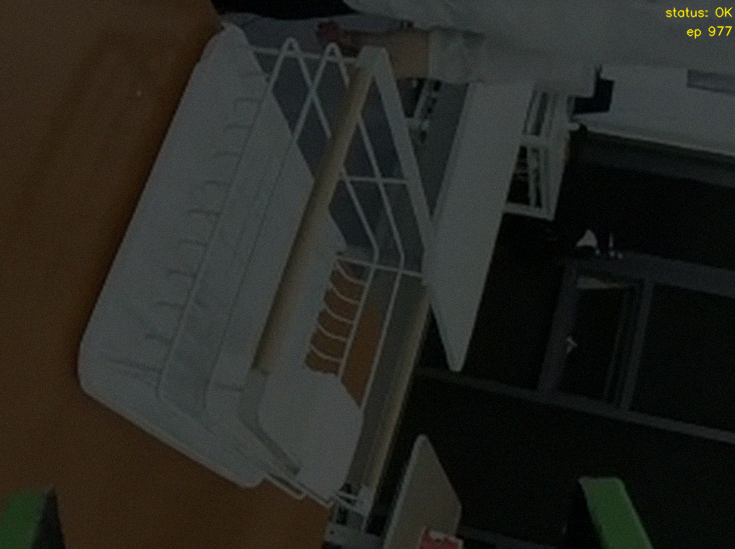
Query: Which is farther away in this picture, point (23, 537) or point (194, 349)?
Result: From the camera's viewpoint, the farther of point (23, 537) and point (194, 349) is point (194, 349).
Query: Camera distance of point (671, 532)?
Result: The camera is separated from point (671, 532) by 4.91m.
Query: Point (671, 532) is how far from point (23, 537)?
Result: Straight-line distance, point (23, 537) to point (671, 532): 5.32m.
